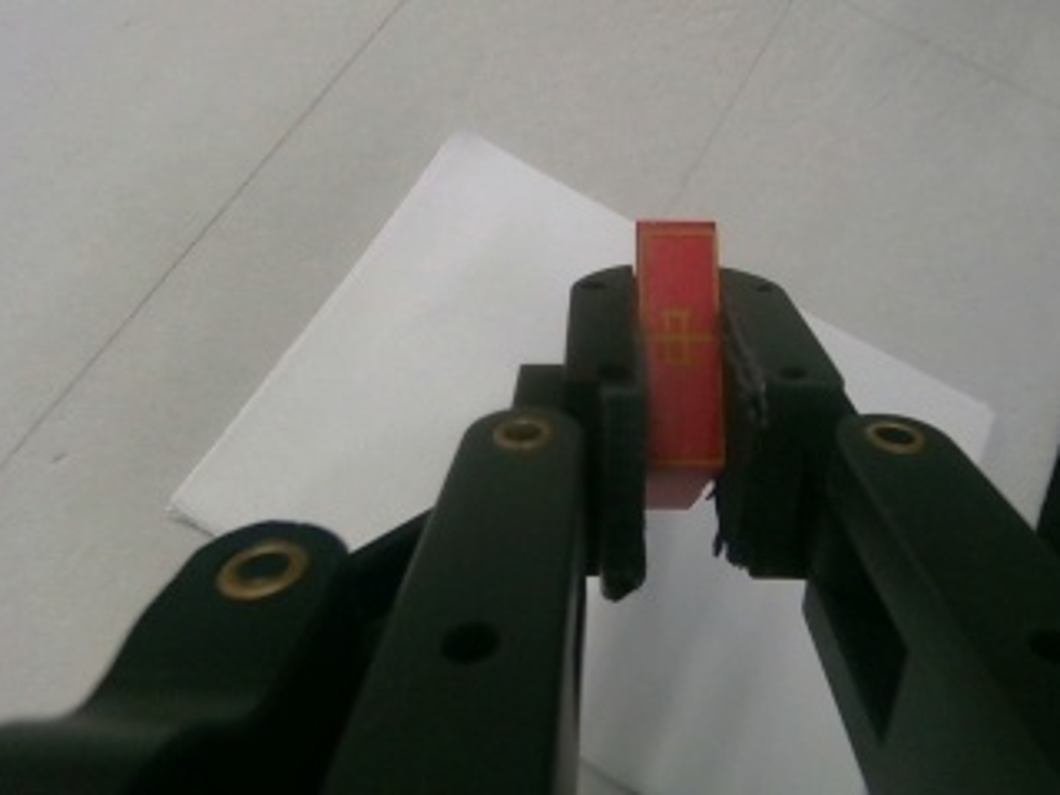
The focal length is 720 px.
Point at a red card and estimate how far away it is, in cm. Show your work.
Pixel: (680, 303)
Opposite edges: (675, 222), (686, 503)
Span in the image = sqrt((686 - 675)**2 + (503 - 222)**2) = 281 px
Physical span ~ 4.2 cm
Depth = focal length * physical span / span in the image = 720 * 4.2 / 281 = 10.8 cm
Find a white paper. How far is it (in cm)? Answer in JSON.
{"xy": [710, 707], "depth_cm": 14.2}
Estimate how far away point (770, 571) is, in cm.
9.2
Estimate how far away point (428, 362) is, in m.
0.16
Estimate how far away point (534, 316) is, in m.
0.17
